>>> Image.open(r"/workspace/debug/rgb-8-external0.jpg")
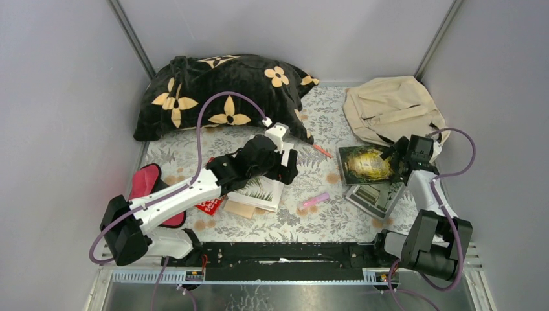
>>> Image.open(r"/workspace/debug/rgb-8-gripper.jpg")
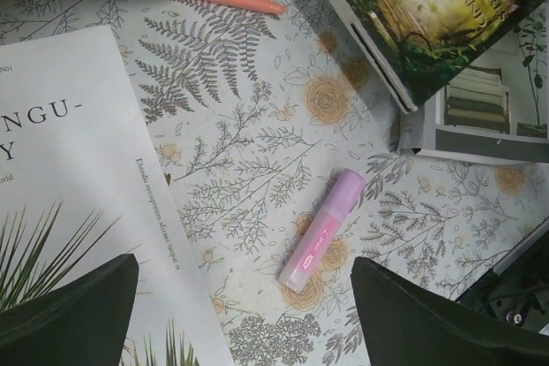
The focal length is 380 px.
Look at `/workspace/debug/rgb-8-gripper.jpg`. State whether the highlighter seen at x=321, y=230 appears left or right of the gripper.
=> right
